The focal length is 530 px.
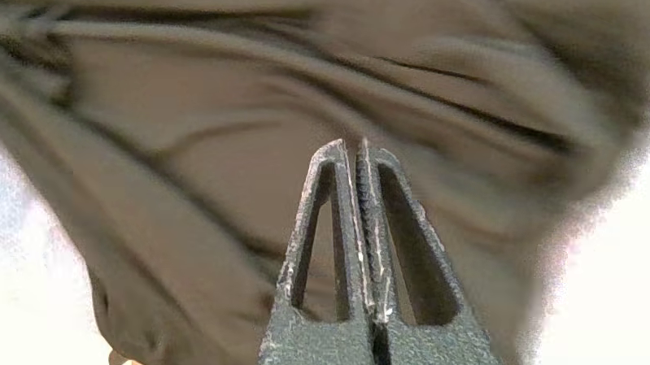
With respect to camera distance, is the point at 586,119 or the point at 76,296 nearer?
the point at 586,119

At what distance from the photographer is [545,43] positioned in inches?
10.84

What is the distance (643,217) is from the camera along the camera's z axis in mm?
283

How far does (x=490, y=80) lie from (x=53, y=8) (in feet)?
0.967

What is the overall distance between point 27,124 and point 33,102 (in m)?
0.016

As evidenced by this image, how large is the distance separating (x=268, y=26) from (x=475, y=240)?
0.177 meters

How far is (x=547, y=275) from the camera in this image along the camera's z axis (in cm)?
30.2

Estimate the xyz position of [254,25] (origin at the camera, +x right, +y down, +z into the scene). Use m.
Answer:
(-0.045, -0.099, 0.325)

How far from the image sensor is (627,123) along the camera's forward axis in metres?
0.277

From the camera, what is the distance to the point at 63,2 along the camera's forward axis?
0.349m

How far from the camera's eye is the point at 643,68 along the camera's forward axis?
0.265 metres

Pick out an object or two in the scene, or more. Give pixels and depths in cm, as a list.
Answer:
- garment [276,58]: 31.8 cm

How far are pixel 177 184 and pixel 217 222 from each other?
3.9 centimetres

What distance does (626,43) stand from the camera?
0.851 ft

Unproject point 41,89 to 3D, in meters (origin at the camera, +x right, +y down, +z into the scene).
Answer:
(-0.202, -0.066, 0.362)

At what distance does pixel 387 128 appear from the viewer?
0.307 m
